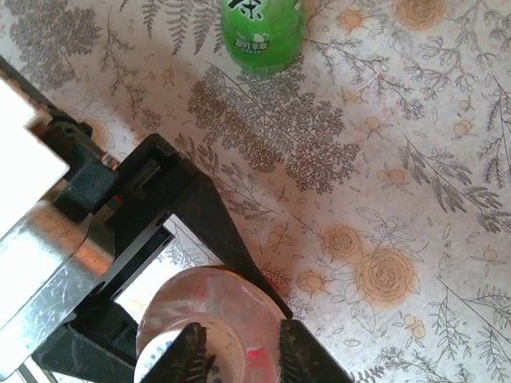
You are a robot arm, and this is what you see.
Pushing the white cap near (222, 367) to the green bottle moves it, in depth from the camera, farther
On the horizontal axis of the image, the gripper is positioned relative to the green bottle on the left.
The white cap near (222, 367) is the target; the vertical direction the green bottle needs to travel in the image is down.
